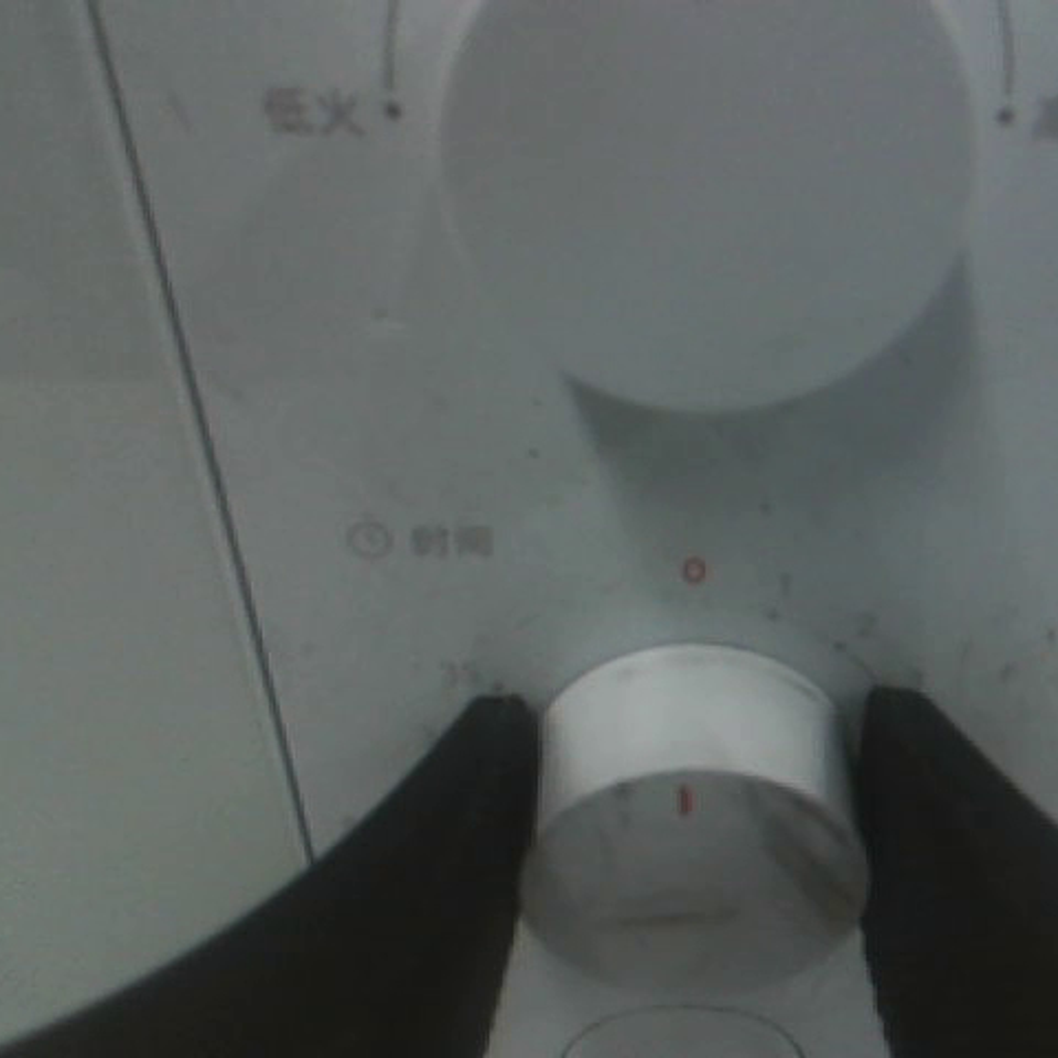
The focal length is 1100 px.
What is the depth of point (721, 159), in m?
0.073
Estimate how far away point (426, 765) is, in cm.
9.7
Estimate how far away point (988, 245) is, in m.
0.094
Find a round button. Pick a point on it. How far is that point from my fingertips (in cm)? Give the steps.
Where the fingertips would meet: pixel (688, 772), depth ≈ 12.0 cm
Round button: pixel (710, 192), depth ≈ 7.4 cm
Ahead = object depth − fingertip depth = 7.4 − 12.0 = -4.6 cm
Right of the fingertips ≈ 0.1 cm
Down from the fingertips ≈ -5.1 cm
Distance = √(ahead² + right² + down²) = √((-4.6)² + 0.1² + (-5.1)²) = 6.9 cm
